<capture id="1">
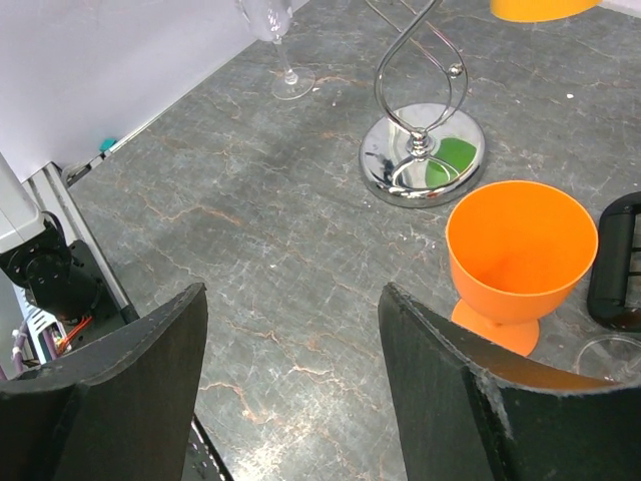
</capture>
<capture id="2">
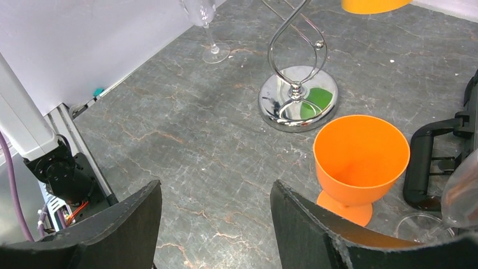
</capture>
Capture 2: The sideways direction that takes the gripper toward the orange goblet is right.
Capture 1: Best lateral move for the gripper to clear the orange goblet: left.
